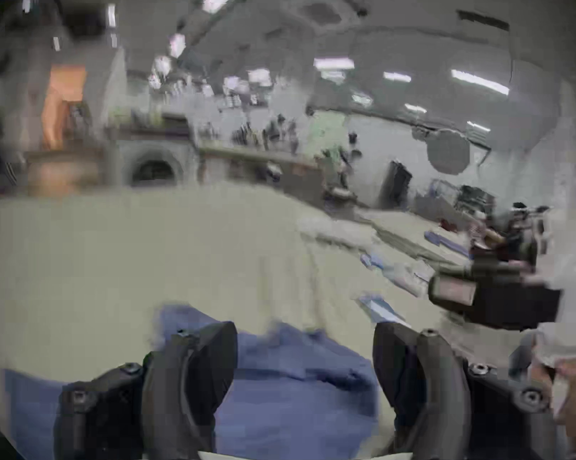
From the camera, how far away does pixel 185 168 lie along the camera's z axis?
138.8 centimetres

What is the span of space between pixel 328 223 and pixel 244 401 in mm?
647

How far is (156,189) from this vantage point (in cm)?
80.0

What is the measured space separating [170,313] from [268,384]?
0.197 meters

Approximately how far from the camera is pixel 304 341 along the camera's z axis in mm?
296

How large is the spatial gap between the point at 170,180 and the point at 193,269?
49.24 inches

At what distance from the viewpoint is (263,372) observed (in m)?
0.240

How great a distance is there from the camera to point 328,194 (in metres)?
4.228

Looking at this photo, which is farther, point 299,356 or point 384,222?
point 384,222

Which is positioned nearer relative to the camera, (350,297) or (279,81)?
(350,297)

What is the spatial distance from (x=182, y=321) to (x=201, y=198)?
0.644 meters

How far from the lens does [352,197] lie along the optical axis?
422.9cm

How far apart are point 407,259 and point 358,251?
235 millimetres

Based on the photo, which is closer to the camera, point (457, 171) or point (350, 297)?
point (350, 297)

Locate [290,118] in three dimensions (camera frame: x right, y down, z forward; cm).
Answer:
(3.7, -390.7, 644.3)

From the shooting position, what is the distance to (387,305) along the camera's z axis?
17.36 inches

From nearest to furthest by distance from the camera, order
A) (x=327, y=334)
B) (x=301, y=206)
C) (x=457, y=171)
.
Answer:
(x=327, y=334) → (x=301, y=206) → (x=457, y=171)

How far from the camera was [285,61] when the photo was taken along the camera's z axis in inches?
216.24

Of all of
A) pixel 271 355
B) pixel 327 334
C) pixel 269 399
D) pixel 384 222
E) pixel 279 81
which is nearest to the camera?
pixel 269 399

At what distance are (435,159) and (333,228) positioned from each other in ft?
10.729

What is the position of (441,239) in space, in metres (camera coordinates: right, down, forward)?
(1.582, 0.101, 1.706)

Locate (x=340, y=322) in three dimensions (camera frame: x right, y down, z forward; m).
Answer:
(0.105, 0.188, 0.376)

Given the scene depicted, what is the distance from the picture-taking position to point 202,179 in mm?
1579
